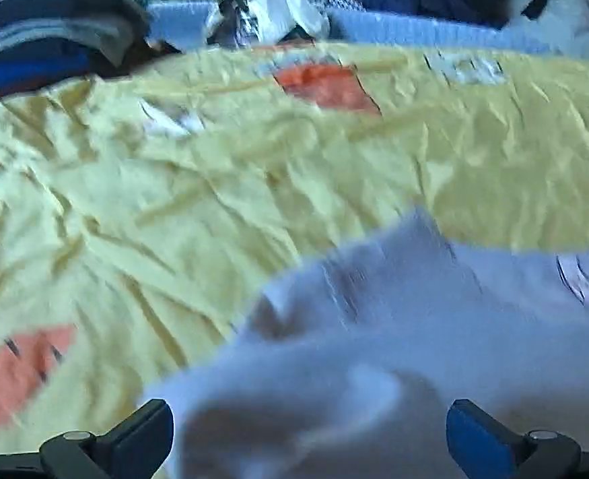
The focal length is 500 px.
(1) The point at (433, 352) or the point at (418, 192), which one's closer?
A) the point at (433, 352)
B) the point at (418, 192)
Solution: A) the point at (433, 352)
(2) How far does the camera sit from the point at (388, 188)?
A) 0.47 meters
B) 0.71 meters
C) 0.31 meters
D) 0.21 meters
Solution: C) 0.31 meters
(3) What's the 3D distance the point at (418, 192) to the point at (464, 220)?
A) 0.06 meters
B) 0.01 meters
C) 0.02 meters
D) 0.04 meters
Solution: D) 0.04 meters
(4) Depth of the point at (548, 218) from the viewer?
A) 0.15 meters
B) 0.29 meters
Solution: B) 0.29 meters
